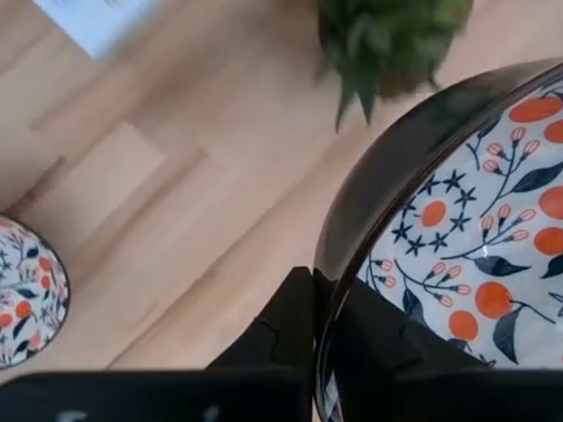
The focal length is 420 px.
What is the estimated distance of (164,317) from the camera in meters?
0.37

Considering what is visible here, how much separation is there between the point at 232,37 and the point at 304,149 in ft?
0.35

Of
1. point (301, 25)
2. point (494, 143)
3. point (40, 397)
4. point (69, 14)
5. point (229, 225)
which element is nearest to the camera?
point (40, 397)

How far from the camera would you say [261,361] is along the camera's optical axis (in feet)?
0.20

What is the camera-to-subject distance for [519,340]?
5.81 inches

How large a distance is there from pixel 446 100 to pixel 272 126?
0.861ft

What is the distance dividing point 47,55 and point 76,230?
0.13 meters

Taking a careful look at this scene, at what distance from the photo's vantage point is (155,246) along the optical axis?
0.35 metres

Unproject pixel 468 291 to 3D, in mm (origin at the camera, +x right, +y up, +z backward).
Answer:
(66, -29, -148)

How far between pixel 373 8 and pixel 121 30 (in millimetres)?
150

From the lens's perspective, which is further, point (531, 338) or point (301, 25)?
point (301, 25)

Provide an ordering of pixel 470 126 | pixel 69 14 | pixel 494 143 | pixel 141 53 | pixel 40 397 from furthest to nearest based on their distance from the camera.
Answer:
pixel 141 53
pixel 69 14
pixel 494 143
pixel 470 126
pixel 40 397

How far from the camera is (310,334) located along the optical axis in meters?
0.07

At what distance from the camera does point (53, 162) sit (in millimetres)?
304

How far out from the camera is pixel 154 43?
0.30m

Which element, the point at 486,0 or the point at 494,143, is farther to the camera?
the point at 486,0

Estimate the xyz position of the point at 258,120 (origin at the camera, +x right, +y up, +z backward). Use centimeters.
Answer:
(-1.9, 7.4, -34.3)

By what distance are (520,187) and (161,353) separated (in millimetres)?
340

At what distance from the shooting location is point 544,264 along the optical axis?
149 millimetres

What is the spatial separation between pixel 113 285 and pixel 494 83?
331 millimetres

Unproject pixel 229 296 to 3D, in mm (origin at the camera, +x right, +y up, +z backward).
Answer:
(-48, -79, -387)

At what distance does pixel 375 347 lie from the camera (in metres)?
0.07

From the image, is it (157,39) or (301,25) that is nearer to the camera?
(157,39)
